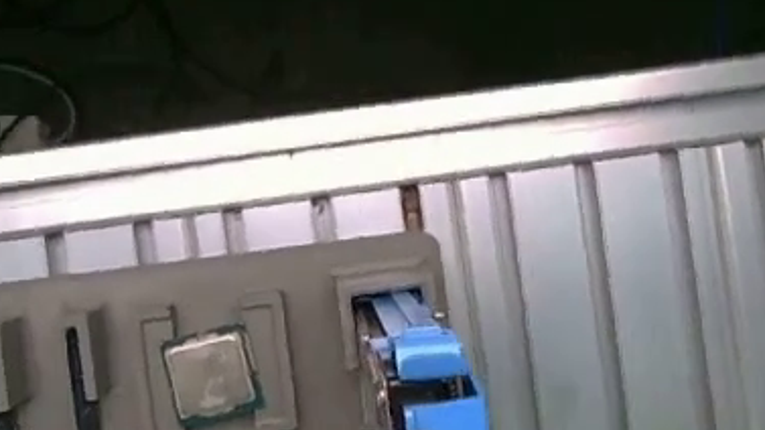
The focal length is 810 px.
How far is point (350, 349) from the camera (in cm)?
33.5
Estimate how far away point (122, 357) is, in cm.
34.3
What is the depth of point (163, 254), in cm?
35.5
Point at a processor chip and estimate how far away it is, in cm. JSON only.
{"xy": [207, 366], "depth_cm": 33.5}
